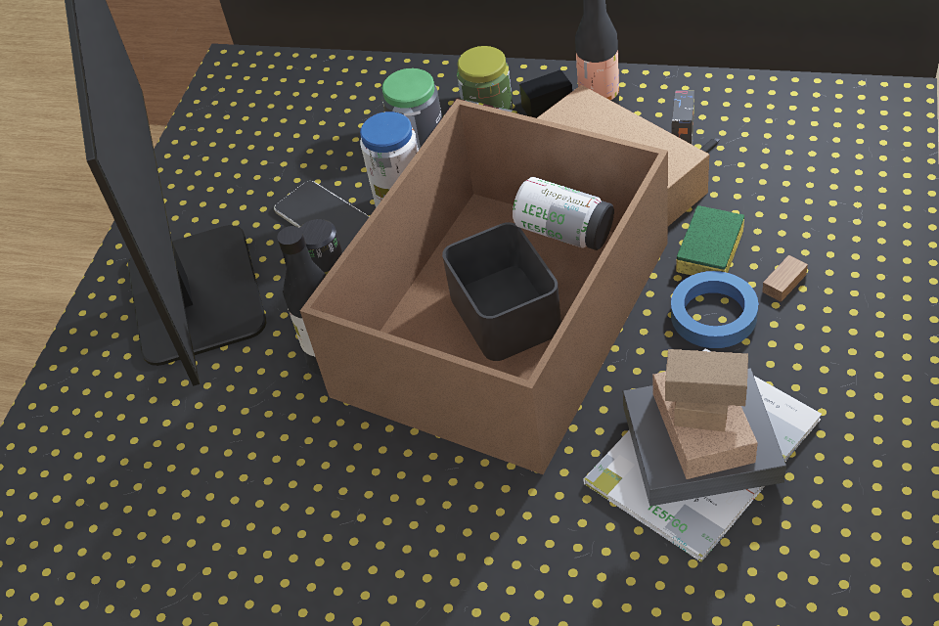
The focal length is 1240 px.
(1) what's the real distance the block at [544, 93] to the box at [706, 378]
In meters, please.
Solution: roughly 0.66 m
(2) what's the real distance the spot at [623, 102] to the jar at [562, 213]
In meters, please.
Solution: roughly 0.40 m
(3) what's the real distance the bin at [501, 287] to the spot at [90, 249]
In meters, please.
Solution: roughly 1.45 m
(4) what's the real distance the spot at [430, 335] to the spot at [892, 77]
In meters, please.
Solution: roughly 0.81 m
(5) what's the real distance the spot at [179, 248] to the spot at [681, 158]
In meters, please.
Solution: roughly 0.72 m
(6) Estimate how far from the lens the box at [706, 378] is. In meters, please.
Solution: roughly 1.33 m
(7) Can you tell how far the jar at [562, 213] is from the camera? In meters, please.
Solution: roughly 1.55 m
